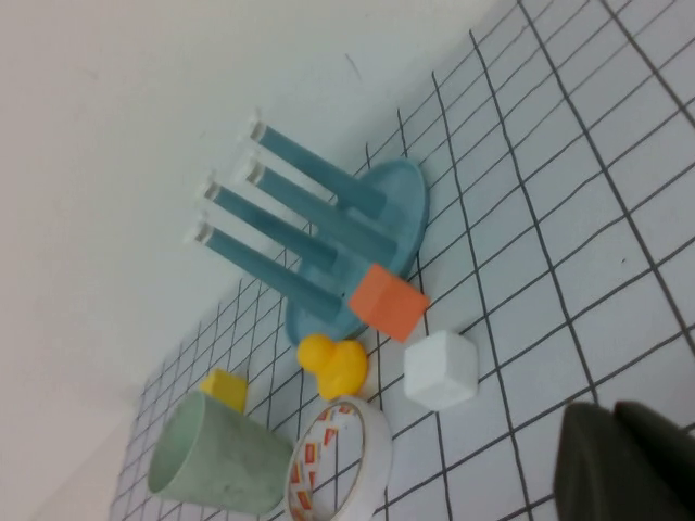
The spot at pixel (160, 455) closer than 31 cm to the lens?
No.

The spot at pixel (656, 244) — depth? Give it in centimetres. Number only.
29.7

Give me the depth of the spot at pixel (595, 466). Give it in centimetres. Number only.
9.1

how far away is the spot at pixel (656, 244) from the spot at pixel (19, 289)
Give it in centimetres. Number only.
67.7

